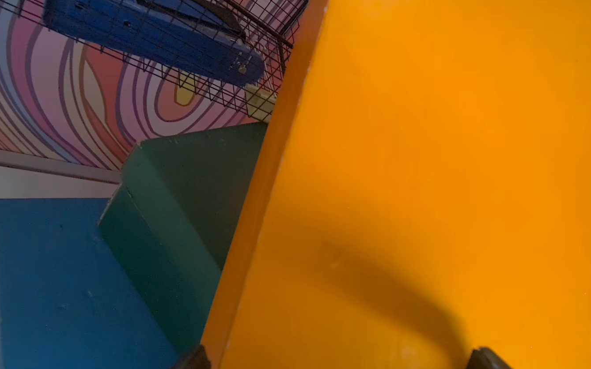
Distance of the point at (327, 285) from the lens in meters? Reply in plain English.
Around 0.088m.
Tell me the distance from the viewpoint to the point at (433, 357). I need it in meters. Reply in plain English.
The point at (433, 357) sits about 0.088m away.
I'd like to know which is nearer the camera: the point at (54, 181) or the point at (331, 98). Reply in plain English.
The nearer one is the point at (331, 98).
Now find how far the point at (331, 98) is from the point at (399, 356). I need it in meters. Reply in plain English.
approx 0.078m
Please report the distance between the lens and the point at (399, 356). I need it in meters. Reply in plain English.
Roughly 0.087m from the viewpoint.
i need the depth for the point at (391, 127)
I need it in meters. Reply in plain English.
The depth is 0.095m.
